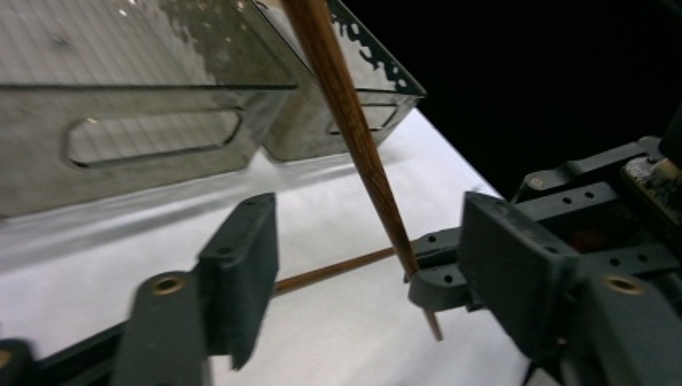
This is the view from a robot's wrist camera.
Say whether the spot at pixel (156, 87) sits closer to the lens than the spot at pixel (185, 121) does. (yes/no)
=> Yes
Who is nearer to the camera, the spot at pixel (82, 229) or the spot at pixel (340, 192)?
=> spot at pixel (82, 229)
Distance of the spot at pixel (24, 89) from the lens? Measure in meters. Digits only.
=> 0.111
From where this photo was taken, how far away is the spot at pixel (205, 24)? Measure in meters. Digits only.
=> 0.266
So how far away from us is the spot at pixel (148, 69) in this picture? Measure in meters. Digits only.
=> 0.259
